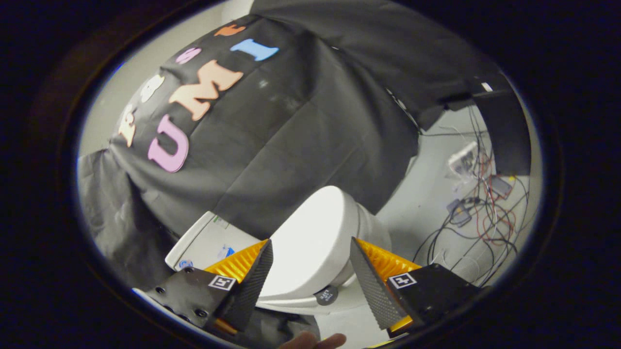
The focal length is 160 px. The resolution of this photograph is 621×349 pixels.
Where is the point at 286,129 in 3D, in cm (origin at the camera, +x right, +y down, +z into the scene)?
(-12.9, -27.6, 69.6)

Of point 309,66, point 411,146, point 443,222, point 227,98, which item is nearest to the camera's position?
point 443,222

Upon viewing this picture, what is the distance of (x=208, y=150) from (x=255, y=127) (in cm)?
26.3

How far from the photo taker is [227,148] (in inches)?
25.62

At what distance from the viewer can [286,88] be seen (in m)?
0.65

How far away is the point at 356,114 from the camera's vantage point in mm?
714

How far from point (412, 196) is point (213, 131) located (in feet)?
3.34

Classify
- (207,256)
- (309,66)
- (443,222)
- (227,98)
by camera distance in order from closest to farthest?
(207,256)
(443,222)
(227,98)
(309,66)

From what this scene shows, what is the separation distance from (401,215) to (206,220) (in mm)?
837

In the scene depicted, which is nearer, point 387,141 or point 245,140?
point 245,140

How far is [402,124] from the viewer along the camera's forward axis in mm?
751

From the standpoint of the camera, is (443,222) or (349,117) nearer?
(443,222)

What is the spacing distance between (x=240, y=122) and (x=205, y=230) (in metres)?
0.55

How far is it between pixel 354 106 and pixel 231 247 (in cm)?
90.1

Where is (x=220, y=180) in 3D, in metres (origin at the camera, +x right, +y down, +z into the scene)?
(-0.450, -0.004, 0.675)

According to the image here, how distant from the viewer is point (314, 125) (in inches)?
28.16

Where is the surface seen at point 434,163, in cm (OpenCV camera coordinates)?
(62.3, -10.3, 64.8)

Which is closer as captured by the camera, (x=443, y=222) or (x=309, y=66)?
(x=443, y=222)

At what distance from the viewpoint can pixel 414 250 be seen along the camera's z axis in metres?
0.46

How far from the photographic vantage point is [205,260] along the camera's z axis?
361 mm

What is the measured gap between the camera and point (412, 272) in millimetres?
65

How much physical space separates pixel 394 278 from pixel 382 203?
0.79m

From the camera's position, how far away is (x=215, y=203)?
68.7 cm
